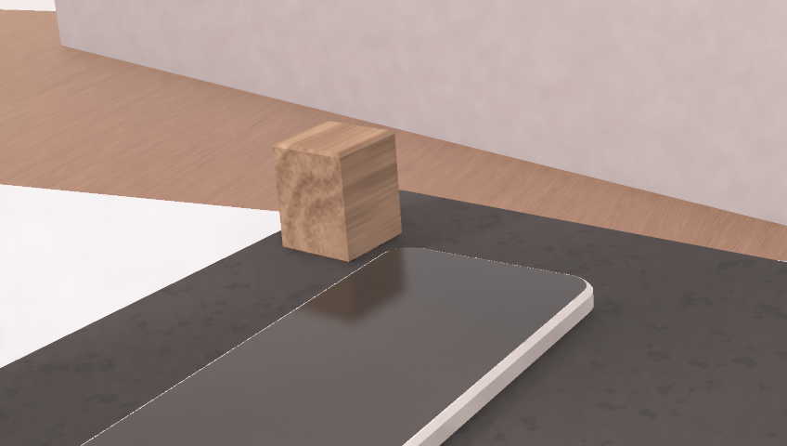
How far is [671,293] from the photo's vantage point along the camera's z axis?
416 millimetres

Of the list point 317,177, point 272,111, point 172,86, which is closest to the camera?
point 317,177

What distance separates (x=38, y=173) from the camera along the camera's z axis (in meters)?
3.69

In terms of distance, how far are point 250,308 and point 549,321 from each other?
10.0 cm

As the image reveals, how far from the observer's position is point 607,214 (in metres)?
3.11

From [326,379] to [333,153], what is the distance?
106 millimetres

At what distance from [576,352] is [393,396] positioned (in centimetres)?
6.3

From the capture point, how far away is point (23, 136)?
405.2cm

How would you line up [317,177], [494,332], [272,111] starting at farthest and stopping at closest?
[272,111]
[317,177]
[494,332]

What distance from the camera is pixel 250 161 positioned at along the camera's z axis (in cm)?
366.7

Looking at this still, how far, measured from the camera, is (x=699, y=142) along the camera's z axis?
10.092 feet

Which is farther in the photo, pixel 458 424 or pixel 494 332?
pixel 494 332

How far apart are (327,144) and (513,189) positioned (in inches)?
113.25

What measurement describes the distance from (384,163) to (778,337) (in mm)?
147

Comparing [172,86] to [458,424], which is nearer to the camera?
[458,424]

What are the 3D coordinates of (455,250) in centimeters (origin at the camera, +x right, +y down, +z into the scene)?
(2.1, 0.9, 46.1)

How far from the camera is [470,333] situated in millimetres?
380

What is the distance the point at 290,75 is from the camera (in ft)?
13.65

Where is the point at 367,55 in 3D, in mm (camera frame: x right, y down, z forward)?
(-76, -482, 3861)

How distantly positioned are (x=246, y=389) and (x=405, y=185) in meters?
3.04

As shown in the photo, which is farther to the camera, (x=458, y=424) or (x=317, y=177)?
(x=317, y=177)

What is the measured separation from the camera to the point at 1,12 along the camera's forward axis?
233.06 inches

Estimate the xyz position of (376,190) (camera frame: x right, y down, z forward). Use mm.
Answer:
(-6, -11, 460)
